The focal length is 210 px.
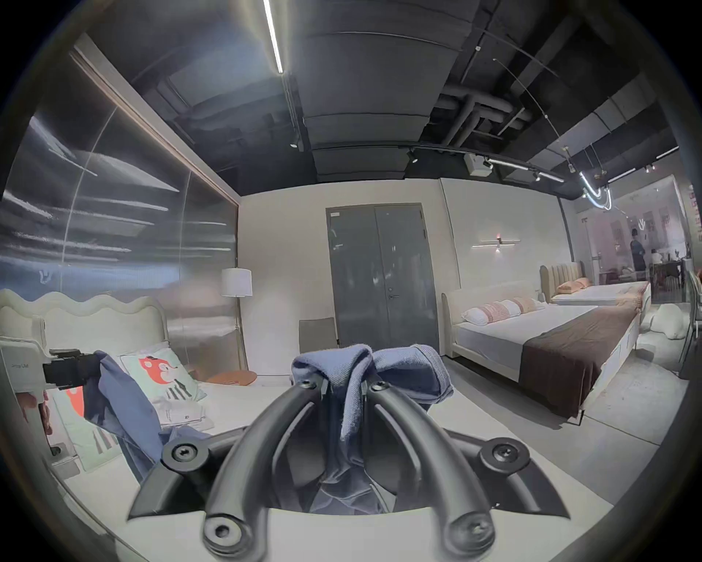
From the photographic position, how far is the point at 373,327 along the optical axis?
2776 millimetres

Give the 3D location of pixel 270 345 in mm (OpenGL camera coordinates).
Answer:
(-1121, -870, -2661)

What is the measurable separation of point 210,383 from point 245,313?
1676 mm

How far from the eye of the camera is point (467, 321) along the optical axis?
8.070 ft

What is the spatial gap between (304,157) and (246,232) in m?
1.505

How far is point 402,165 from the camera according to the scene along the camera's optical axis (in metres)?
2.593

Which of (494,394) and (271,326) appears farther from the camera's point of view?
(271,326)

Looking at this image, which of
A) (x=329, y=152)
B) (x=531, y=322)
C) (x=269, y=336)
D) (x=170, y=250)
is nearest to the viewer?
(x=170, y=250)

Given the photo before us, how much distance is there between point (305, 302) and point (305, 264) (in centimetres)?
51.3

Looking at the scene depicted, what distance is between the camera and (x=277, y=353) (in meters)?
2.654

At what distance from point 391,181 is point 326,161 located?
1.071 meters

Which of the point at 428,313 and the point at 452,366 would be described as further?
the point at 428,313

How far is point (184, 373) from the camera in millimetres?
902

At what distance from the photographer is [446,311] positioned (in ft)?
8.903

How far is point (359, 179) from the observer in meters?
2.896

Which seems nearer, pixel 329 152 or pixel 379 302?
pixel 329 152

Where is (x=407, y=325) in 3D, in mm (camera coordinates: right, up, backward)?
(782, -606, -2795)

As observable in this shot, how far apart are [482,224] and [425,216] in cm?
104.7

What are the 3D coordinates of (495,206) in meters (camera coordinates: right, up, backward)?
(2.557, 1.346, -2.949)

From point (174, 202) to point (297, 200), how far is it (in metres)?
1.762

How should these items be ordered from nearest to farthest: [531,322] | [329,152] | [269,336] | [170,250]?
[170,250], [531,322], [329,152], [269,336]

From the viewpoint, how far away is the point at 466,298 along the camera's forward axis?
2608mm

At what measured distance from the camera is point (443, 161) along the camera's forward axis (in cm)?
300.7
